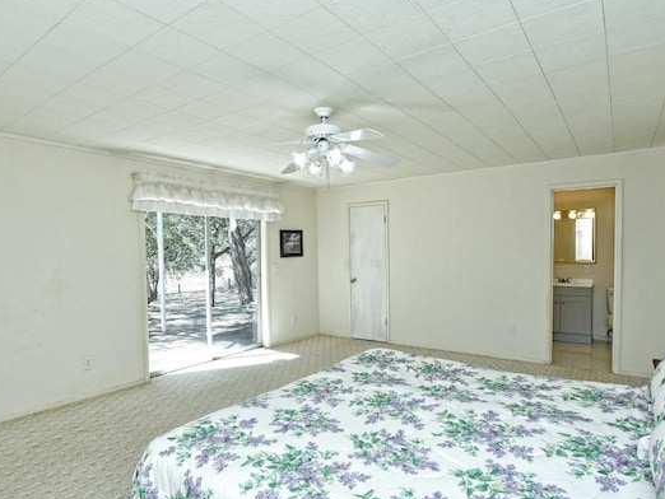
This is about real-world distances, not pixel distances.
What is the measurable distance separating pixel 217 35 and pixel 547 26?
4.84ft

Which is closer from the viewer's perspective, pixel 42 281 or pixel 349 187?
pixel 42 281

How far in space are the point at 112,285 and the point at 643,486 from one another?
4.19m

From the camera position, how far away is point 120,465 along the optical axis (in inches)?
101

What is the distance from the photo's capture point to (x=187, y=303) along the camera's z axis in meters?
4.85

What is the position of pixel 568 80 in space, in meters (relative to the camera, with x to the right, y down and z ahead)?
(1.40, -1.00, 2.40)

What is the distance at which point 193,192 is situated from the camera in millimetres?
4529

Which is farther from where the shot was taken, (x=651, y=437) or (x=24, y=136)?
(x=24, y=136)

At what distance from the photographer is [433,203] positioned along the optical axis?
5.31 meters

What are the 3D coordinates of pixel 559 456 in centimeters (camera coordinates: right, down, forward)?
(84, 77, 148)

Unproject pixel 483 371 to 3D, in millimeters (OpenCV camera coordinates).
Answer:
(955, 772, 2527)

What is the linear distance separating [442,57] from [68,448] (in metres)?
3.48

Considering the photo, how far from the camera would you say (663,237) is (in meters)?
4.03

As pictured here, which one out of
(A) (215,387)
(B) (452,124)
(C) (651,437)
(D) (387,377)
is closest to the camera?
(C) (651,437)

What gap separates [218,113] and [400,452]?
2424 mm

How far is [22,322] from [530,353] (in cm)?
514

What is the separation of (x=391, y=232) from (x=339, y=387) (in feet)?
11.9

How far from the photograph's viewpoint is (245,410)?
1.97 m

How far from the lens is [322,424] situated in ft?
5.88

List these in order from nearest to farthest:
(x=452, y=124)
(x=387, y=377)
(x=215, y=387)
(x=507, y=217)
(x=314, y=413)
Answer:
(x=314, y=413)
(x=387, y=377)
(x=452, y=124)
(x=215, y=387)
(x=507, y=217)

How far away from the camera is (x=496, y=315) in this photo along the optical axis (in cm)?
490

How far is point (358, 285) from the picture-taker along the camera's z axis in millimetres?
6066

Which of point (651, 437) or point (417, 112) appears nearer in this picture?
point (651, 437)
